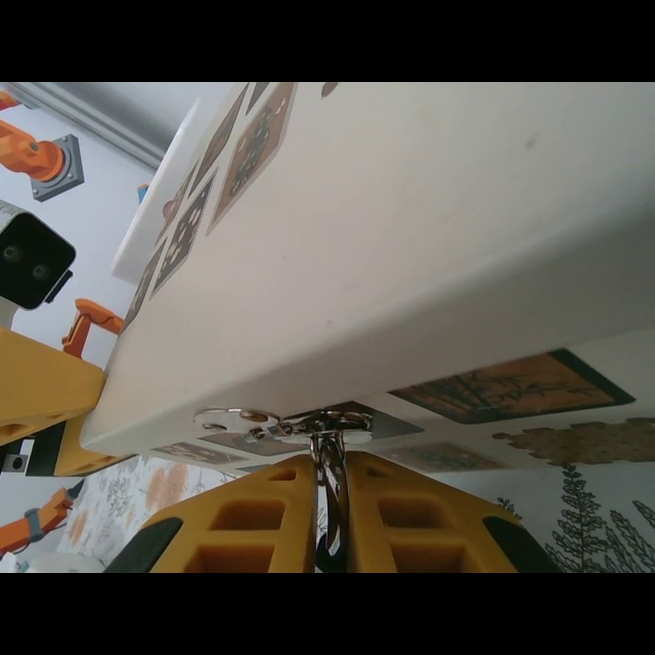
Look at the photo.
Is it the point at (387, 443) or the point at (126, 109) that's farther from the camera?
the point at (126, 109)
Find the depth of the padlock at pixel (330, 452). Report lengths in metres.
about 0.086 metres
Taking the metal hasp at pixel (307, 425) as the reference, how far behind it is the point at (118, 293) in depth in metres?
about 0.597 metres
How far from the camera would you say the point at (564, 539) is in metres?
about 0.089 metres
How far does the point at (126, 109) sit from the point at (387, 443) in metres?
about 0.807 metres
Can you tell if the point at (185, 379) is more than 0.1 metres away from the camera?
no
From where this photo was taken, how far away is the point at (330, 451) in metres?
about 0.086 metres
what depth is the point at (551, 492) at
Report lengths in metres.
about 0.095 metres
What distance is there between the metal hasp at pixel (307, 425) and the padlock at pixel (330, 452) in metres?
about 0.009 metres
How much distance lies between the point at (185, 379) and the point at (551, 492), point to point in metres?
about 0.087 metres
